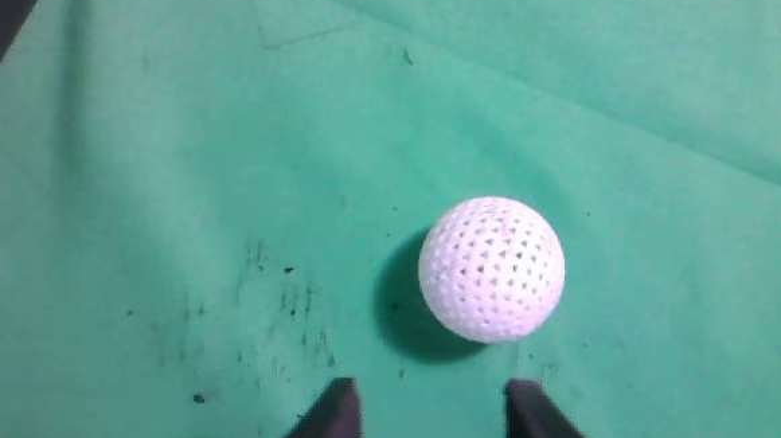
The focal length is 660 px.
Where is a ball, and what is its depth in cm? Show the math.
Position in the image: (491, 270)
Edges: (418, 270), (565, 270)
Span in the image = 565 − 418 = 147 px
True span ≈ 4.0 cm
Distance = focal length × true span ÷ span in the image = 660 × 4.0 ÷ 147 = 18.0 cm
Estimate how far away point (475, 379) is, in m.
0.209
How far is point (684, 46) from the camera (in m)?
0.211
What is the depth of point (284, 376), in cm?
20.9
